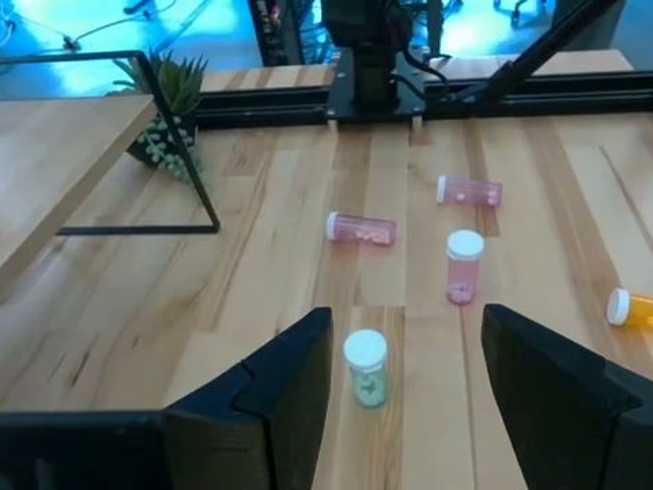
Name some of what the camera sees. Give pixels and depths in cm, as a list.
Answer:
- green bottle (365, 368): 26.1 cm

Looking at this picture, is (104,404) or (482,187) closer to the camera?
(104,404)

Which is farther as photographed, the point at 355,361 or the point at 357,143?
the point at 357,143

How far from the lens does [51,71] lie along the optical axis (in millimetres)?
3086

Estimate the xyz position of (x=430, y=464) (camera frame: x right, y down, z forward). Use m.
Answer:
(0.066, 0.139, 0.270)

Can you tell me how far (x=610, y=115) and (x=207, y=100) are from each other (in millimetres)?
534

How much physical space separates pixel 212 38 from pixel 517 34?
207.0 centimetres

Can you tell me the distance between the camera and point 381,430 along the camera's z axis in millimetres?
290

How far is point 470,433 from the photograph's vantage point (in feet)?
0.917

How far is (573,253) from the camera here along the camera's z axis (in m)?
0.371

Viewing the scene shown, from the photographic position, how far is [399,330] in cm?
34.4

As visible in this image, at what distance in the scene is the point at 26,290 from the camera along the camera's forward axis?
0.440 m

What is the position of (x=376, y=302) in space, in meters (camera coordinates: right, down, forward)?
(0.042, 0.048, 0.367)

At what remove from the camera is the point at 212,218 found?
1.473 ft

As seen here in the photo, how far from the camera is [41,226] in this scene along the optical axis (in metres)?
0.259

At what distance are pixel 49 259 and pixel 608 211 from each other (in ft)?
1.823

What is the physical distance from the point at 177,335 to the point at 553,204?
14.48 inches

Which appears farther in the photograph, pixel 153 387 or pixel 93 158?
pixel 153 387
